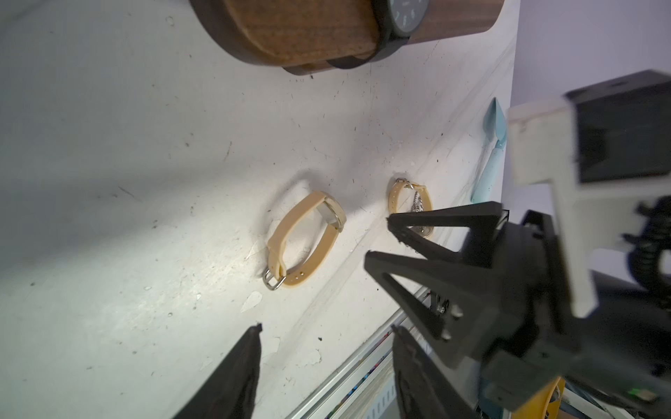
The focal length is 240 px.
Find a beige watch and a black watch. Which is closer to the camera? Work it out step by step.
Beige watch: at (320, 201), depth ~ 17.3 cm
Black watch: at (399, 15), depth ~ 10.6 cm
Comparison: 10.6 < 17.3
Answer: black watch
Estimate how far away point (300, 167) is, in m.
0.189
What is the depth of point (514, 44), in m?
0.484
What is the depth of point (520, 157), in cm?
9.9
